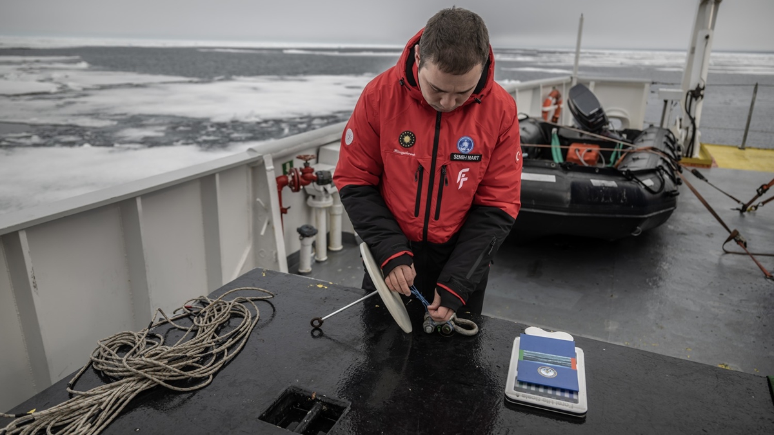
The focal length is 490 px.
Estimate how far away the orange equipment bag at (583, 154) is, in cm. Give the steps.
Edge pixels: (566, 154), (599, 154)
True size ≈ 33.7 cm
Apparent size = 599 - 566 = 33 px
Distance from the camera = focal length * true size / apparent size = 490 * 33.7 / 33 = 500.4 cm
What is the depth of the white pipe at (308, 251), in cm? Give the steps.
Edge pixels: (308, 236), (305, 273)
True size ≈ 25.1 cm
Apparent size = sqrt((308 - 305)^2 + (273 - 236)^2) = 37 px
Distance from the camera = focal length * true size / apparent size = 490 * 25.1 / 37 = 332.4 cm
